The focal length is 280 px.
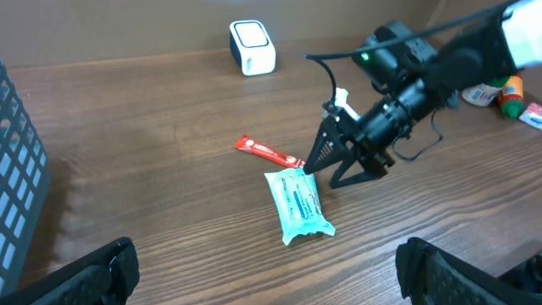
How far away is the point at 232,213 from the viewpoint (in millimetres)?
417

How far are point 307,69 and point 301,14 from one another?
18.3 centimetres

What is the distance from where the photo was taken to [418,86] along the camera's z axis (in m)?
0.34

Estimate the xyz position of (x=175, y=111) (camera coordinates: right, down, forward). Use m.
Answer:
(-0.191, -0.082, 0.559)

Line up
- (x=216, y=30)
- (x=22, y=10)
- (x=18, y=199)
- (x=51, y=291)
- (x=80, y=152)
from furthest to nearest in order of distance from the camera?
(x=216, y=30) > (x=22, y=10) > (x=80, y=152) > (x=18, y=199) > (x=51, y=291)

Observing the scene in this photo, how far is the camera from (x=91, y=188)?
1.375ft

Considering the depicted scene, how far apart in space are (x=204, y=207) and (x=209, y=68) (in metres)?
0.40

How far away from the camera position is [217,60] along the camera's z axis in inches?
27.97

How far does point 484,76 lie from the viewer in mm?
283

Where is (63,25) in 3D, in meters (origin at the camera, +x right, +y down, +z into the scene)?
(-0.440, -0.270, 0.584)

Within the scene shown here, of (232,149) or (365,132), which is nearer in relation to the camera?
(365,132)

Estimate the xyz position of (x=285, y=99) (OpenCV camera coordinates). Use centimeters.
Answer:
(3.3, -11.9, 62.7)

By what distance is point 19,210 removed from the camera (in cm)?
32.1

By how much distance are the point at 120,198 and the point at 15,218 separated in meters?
0.12

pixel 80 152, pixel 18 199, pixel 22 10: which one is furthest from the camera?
pixel 22 10

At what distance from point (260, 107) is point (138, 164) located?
26.9 cm

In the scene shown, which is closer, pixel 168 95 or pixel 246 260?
pixel 246 260

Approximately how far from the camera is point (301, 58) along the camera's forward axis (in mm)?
766

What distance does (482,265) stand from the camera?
403mm

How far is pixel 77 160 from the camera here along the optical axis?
0.45m

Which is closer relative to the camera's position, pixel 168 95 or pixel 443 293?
pixel 443 293

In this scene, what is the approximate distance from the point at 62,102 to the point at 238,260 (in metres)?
0.47

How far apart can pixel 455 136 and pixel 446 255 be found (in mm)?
639
